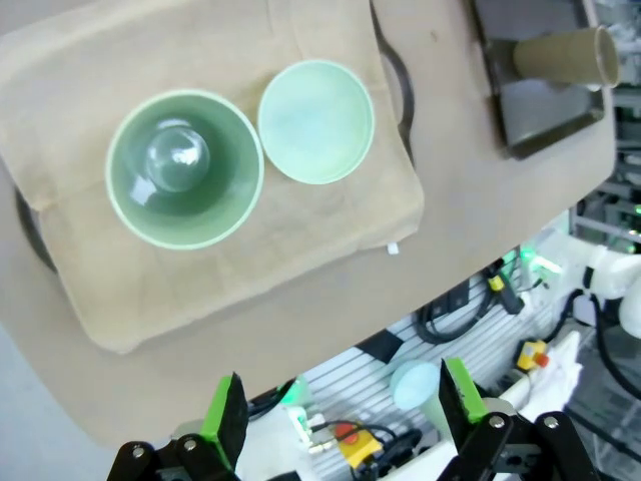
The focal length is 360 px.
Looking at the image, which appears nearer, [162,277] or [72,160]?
[72,160]

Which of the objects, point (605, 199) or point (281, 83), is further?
point (605, 199)

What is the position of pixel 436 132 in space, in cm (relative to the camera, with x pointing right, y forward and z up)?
(14.9, 43.9, 14.7)

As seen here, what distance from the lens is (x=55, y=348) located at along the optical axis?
317mm

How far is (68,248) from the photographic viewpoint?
292 mm

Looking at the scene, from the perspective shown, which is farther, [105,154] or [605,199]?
[605,199]

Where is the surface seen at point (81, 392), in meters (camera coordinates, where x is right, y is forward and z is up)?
(-0.283, 0.341, -0.173)

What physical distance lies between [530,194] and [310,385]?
0.53 m

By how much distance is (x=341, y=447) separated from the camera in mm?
673

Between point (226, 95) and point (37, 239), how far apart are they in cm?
22.7

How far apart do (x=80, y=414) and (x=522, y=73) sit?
783 millimetres

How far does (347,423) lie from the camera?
0.68m

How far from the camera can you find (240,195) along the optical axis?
222 mm

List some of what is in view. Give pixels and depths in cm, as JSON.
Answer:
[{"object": "green cup", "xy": [185, 168], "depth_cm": 29.3}]

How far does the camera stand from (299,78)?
30.7 cm

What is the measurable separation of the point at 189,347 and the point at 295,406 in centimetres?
32.0

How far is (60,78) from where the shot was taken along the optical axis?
25.0cm

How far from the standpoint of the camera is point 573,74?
37.2 centimetres
